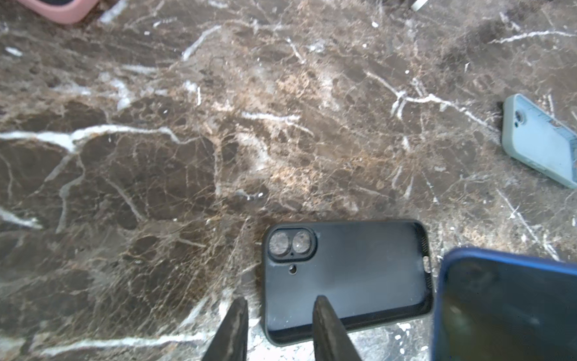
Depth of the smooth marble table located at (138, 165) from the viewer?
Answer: approximately 0.137 m
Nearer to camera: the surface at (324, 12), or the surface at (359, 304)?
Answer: the surface at (359, 304)
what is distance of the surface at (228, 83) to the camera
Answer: approximately 0.168 m
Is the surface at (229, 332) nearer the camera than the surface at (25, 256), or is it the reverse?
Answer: the surface at (229, 332)
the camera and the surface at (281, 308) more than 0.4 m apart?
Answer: no
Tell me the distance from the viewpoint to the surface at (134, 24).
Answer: approximately 0.151 m
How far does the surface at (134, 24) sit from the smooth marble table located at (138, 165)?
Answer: approximately 0.095 m
